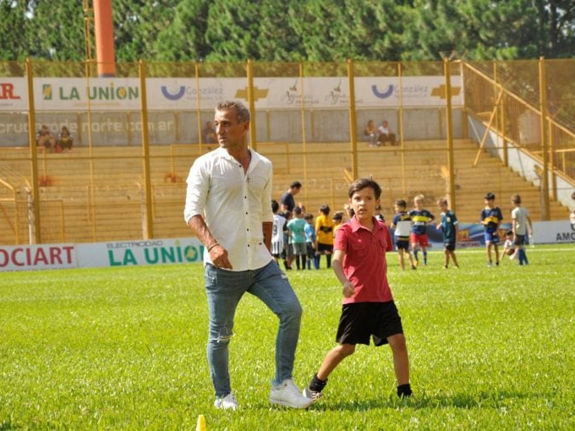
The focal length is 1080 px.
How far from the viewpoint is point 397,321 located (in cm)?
768

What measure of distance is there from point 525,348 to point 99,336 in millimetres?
5458

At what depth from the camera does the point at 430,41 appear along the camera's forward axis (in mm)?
59624

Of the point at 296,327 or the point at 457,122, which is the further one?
the point at 457,122

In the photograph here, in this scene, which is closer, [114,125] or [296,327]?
[296,327]

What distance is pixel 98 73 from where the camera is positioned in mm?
40654

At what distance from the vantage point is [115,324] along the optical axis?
14.7m

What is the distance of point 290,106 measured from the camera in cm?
4335

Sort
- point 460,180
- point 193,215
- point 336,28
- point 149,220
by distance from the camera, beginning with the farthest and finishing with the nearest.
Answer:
point 336,28, point 460,180, point 149,220, point 193,215

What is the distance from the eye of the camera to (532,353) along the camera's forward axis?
977 centimetres

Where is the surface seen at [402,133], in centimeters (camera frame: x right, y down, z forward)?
(451, -321, 4251)

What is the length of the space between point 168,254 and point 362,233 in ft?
96.9

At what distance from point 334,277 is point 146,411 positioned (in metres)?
16.0

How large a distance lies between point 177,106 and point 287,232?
15.0 metres

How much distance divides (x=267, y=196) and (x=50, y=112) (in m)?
35.9

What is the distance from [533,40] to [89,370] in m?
52.7

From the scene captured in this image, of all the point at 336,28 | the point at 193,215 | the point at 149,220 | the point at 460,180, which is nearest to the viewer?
the point at 193,215

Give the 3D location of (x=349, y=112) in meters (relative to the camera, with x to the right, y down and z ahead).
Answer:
(2.50, -4.13, 43.41)

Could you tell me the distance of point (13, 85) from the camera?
39.4 metres

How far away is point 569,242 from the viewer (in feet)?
130

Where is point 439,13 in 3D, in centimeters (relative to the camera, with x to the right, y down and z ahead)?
(846, -1128, 6012)

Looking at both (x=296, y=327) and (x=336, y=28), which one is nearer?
(x=296, y=327)

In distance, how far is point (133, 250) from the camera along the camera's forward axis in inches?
1453
